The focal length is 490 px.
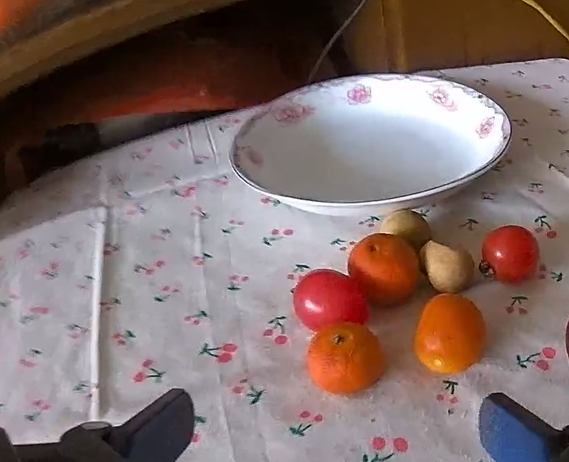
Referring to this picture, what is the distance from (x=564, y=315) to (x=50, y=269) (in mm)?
307

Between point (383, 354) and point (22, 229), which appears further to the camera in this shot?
point (22, 229)

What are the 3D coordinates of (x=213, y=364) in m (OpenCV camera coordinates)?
(-0.034, 0.061, 0.218)

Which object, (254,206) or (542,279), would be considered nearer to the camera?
(542,279)

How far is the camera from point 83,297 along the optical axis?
275 millimetres

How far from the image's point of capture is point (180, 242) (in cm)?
30.1

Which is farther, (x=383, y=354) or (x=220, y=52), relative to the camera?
(x=220, y=52)

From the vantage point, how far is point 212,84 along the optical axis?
0.418 metres

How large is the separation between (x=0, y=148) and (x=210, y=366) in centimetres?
33.1

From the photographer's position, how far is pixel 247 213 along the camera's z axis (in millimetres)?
315

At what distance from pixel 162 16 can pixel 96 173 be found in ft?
0.482

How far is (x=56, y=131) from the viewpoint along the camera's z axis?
40.5cm

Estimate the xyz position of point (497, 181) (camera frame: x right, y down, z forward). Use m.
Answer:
(0.135, -0.034, 0.292)

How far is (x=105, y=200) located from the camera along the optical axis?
0.362 m

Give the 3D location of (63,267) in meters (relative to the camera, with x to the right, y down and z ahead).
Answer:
(-0.149, 0.021, 0.304)

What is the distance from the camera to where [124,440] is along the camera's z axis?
96mm

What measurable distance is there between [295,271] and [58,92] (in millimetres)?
334

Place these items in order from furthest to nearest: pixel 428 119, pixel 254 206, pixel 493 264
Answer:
pixel 428 119 → pixel 254 206 → pixel 493 264

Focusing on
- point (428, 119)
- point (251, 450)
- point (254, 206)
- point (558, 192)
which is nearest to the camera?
point (251, 450)

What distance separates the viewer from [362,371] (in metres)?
0.184

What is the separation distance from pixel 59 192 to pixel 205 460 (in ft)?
0.970

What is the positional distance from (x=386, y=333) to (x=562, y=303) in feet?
0.290

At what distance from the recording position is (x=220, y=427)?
189 millimetres
